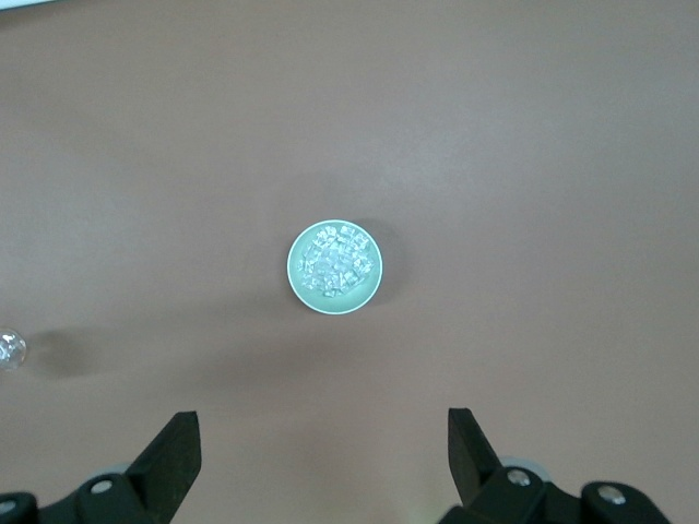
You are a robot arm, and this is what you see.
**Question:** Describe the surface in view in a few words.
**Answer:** A plain, smooth greyish-beige surface

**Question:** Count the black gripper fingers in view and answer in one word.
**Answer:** Two

**Question:** Estimate how far from the lens pixel (145,437) is. I need it in millimeters.
**Answer:** About 688 millimeters

**Question:** Range to pixel (394,498)? I need it in millimeters.
**Answer:** About 685 millimeters

**Question:** Find the depth of pixel (572,360). I need it in millimeters.
**Answer:** About 651 millimeters

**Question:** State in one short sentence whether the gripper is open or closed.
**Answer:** The gripper is open.

**Question:** Estimate the distance between the camera and the bowl near (301,287). I need it in millimeters.
**Answer:** About 617 millimeters

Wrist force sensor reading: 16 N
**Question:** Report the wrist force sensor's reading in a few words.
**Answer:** 16 N

